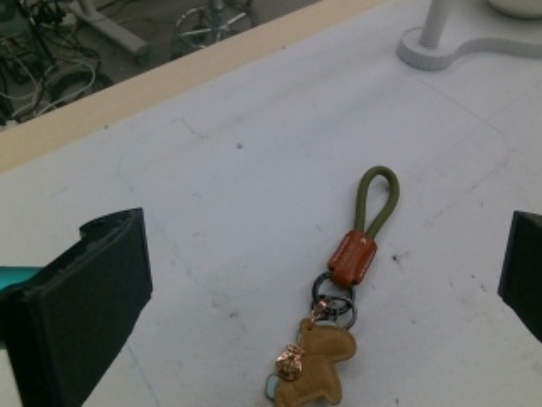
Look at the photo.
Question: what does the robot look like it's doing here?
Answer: Probably about to pick up a keychain

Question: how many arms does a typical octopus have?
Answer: Eight

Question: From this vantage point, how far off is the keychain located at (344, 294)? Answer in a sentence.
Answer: I'd say 0.235 m.

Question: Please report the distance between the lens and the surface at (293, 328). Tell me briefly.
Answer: Depth: 0.226 m.

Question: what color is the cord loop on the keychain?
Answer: The cord loop is olive green.

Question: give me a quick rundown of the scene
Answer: A keychain with a cord loop and a small animal-shaped charm is lying on a scuffed white tabletop, between two black gripper fingers. A grey stand base sits near the top right of the table. Past the table edge there are cables and other equipment on the floor.

